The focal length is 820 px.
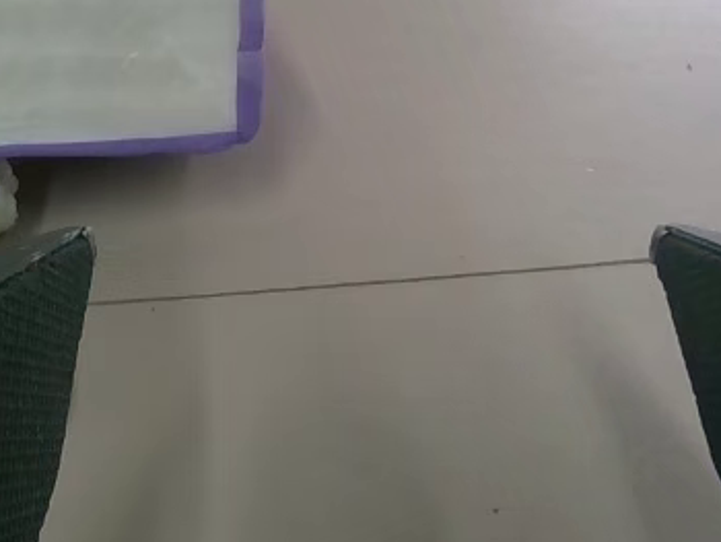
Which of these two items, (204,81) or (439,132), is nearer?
(204,81)

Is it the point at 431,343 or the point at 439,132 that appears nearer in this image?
the point at 431,343

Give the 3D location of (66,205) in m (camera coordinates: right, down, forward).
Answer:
(-0.074, -0.016, 0.198)

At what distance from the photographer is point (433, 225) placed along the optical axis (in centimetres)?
19.3

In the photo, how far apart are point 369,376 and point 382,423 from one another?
0.012m

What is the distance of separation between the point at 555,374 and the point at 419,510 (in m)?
0.040

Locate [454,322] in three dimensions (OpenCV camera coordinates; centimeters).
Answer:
(1.9, 1.0, 16.7)

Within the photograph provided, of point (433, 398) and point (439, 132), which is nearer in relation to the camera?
point (433, 398)

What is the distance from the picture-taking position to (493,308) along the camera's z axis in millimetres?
170

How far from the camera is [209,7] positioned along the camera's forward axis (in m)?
0.160

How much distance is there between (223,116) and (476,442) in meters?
0.084

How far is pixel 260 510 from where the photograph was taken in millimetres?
132

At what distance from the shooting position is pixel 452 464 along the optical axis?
13.9 centimetres

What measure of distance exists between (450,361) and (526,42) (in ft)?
0.510

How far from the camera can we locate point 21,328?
0.077 metres

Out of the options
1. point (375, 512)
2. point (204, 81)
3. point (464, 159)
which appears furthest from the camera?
point (464, 159)

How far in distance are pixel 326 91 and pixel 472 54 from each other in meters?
0.055

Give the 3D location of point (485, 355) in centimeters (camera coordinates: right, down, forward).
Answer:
(2.4, 1.6, 15.9)

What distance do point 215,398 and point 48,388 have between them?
2.56 inches

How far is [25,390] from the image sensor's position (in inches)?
3.08

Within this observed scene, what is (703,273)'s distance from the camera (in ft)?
0.305

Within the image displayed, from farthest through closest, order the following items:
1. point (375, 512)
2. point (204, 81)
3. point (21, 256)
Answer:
point (204, 81), point (375, 512), point (21, 256)

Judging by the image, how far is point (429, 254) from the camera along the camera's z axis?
185mm
